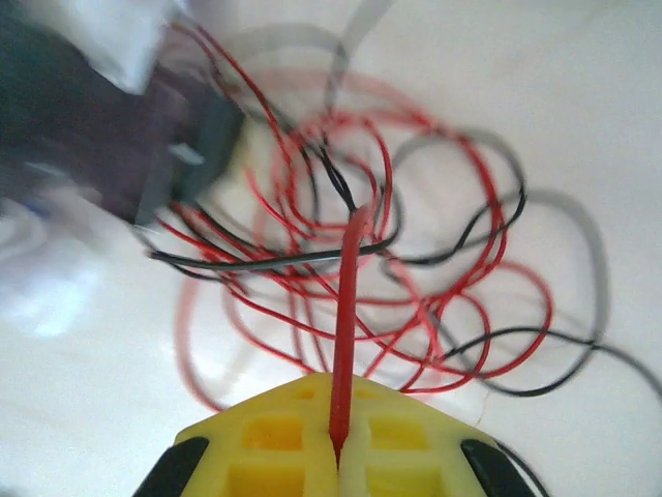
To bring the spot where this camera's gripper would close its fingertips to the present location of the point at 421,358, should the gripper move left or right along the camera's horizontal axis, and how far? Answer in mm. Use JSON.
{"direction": "right", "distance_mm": 55}

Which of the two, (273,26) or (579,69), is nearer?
(579,69)

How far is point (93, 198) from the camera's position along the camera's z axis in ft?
0.586

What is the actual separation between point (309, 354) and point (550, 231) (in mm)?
162

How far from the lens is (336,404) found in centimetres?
7.1

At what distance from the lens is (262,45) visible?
0.865 feet

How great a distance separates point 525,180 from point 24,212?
1.105ft

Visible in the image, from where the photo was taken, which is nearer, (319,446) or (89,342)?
(319,446)

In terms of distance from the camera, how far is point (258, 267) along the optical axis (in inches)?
9.73

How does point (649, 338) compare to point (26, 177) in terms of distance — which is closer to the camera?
point (26, 177)

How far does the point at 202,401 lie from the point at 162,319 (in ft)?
0.198

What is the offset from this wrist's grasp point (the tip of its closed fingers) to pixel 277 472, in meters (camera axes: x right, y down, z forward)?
(-0.009, -0.001, -0.034)

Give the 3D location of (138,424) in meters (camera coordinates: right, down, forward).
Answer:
(-0.130, 0.119, 0.274)

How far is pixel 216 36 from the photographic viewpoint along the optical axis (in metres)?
0.269

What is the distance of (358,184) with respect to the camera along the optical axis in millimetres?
253

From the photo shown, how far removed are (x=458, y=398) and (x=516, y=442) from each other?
1.62 inches

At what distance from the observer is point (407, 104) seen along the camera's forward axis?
249 mm

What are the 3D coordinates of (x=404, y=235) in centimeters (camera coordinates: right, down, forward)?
(4.6, -0.8, 24.8)

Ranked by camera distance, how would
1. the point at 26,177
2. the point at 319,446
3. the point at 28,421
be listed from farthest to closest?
the point at 28,421, the point at 26,177, the point at 319,446

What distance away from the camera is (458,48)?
24.4 centimetres

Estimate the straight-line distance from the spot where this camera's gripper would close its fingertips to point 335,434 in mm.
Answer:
28

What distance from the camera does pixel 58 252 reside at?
28.2 cm

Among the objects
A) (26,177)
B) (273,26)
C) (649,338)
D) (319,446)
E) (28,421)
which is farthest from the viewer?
(28,421)

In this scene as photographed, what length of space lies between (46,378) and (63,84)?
0.759 ft

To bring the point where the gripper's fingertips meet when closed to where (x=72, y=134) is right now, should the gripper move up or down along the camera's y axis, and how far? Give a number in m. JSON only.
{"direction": "up", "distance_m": 0.076}

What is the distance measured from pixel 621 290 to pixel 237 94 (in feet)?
0.857

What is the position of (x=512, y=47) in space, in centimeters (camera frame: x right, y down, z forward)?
(10.9, -12.0, 23.9)
